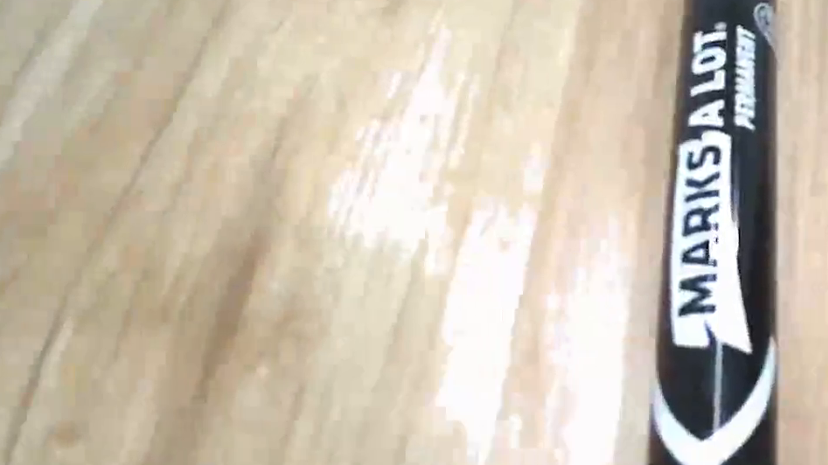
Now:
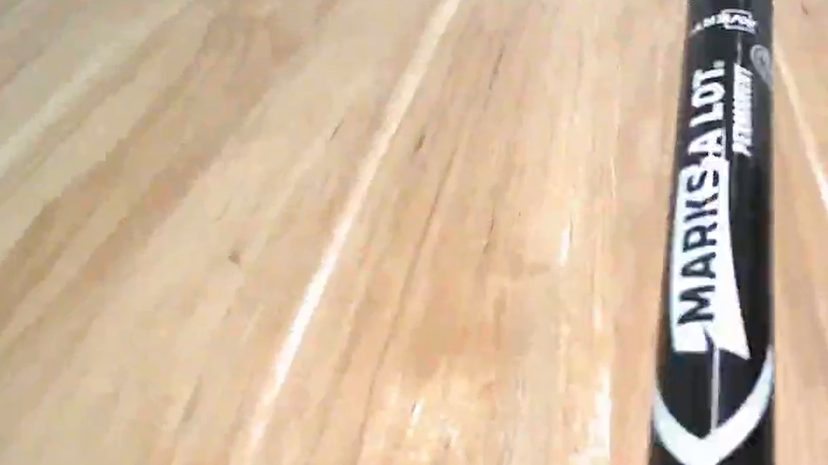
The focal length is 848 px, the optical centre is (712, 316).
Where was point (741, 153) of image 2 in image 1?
moved
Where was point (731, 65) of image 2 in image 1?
moved
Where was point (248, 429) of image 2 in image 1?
[49, 51]
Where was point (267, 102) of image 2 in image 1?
out of view
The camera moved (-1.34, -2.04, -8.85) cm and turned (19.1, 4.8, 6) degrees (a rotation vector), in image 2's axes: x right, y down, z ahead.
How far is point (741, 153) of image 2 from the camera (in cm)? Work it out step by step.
In image 1: it moved, so can't triangulate
Depth ≈ 15.5 cm
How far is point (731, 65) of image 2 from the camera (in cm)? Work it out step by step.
In image 1: it moved, so can't triangulate
Depth ≈ 16.9 cm
